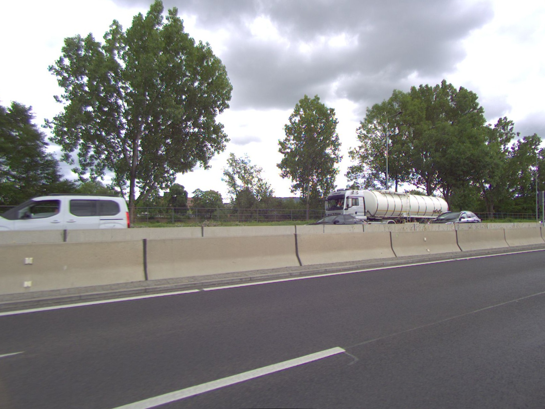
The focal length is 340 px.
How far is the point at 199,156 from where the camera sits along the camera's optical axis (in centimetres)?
3207

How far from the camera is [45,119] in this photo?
88.5ft

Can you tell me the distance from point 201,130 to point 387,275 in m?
25.3

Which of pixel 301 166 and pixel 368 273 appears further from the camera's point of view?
pixel 301 166

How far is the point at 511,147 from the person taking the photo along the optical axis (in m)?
57.0

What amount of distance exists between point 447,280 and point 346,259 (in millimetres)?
2571

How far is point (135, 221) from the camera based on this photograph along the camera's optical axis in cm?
1096

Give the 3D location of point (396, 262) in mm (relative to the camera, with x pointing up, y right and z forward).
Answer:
(-1515, 3401, 9077)

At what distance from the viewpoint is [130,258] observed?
6.26 metres

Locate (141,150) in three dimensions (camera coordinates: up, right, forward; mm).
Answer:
(4569, -11626, 29972)

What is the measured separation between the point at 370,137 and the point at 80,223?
45780 mm

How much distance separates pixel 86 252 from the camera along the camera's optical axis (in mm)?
5906

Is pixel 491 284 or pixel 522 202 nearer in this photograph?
pixel 491 284

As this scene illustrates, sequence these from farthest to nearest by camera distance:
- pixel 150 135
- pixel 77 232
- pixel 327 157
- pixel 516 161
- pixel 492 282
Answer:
pixel 516 161 → pixel 327 157 → pixel 150 135 → pixel 77 232 → pixel 492 282

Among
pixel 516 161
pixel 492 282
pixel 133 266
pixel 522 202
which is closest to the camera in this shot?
pixel 133 266

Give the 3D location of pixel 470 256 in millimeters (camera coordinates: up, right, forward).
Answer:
(-1542, 6127, 10256)

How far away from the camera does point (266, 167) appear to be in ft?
132

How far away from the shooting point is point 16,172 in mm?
28168

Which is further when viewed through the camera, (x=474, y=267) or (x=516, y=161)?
(x=516, y=161)

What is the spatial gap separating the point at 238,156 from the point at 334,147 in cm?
1094

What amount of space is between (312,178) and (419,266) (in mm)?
37321

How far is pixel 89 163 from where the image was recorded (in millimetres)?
30475

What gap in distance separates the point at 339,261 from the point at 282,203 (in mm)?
33203
